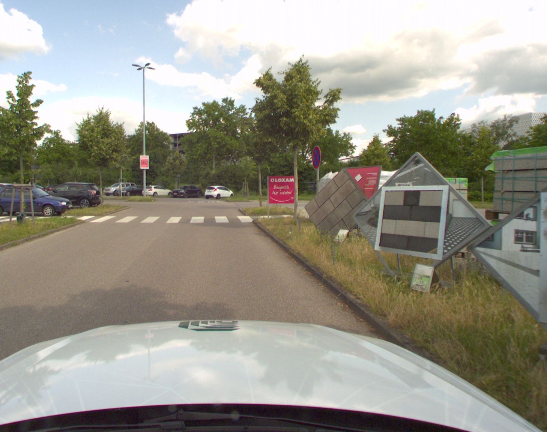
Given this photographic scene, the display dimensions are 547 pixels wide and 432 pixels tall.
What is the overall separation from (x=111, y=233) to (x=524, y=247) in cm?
998

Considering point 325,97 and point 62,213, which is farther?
point 62,213

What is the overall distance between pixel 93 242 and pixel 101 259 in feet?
7.25

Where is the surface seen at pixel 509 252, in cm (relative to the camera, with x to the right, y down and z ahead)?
(176, 26, 325)

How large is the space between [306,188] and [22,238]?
130 feet

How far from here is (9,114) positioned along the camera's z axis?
8784 mm

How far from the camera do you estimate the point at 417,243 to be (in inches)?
203

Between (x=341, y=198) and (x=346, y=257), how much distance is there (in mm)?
1841

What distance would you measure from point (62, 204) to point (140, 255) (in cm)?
1061

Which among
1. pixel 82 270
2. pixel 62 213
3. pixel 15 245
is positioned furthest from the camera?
pixel 62 213

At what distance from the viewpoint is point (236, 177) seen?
1907 inches

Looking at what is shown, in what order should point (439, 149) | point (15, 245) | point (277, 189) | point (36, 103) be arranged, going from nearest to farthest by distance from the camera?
point (15, 245)
point (36, 103)
point (277, 189)
point (439, 149)

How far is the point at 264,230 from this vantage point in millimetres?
11406

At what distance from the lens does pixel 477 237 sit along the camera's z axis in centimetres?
341

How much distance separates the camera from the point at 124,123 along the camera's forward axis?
18.9 metres

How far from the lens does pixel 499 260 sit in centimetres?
329

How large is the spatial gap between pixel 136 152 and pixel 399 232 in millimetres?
64356

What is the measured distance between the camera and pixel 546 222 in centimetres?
308

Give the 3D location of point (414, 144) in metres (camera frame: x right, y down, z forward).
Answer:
(16.59, -8.85, 48.05)

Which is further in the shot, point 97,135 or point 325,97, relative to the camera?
point 97,135

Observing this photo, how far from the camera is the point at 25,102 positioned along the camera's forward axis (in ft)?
30.8

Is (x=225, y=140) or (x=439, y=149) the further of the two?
(x=225, y=140)

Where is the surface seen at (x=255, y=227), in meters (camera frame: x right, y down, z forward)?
(-0.71, 0.37, 12.52)
